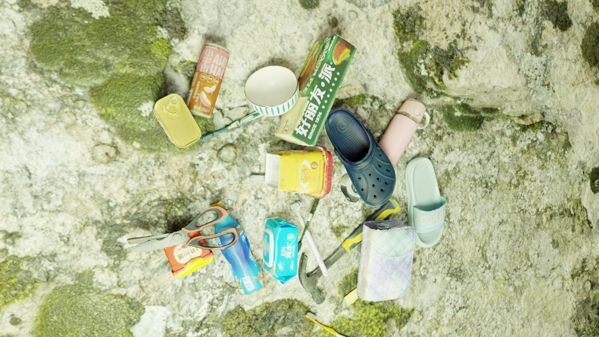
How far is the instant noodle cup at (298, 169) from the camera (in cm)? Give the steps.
Edge pixels: (264, 173), (332, 173)
Real span: about 14.9 cm
Apparent span = 332 - 264 = 68 px
Focal length: about 430 px
Depth = focal length * real span / apparent span = 430 * 14.9 / 68 = 94.2 cm
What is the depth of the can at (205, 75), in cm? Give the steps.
Edge pixels: (218, 44), (196, 115)
Real span: about 15.2 cm
Apparent span = sqrt((218 - 196)^2 + (115 - 44)^2) = 74 px
Depth = focal length * real span / apparent span = 430 * 15.2 / 74 = 88.3 cm
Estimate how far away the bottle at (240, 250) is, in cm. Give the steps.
Edge pixels: (214, 201), (255, 291)
Real span: about 21.6 cm
Apparent span = sqrt((255 - 214)^2 + (291 - 201)^2) = 99 px
Depth = focal length * real span / apparent span = 430 * 21.6 / 99 = 93.8 cm
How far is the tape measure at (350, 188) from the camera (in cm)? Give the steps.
Edge pixels: (342, 176), (356, 202)
Real span: about 7.2 cm
Apparent span = sqrt((356 - 342)^2 + (202 - 176)^2) = 30 px
Depth = focal length * real span / apparent span = 430 * 7.2 / 30 = 103.2 cm
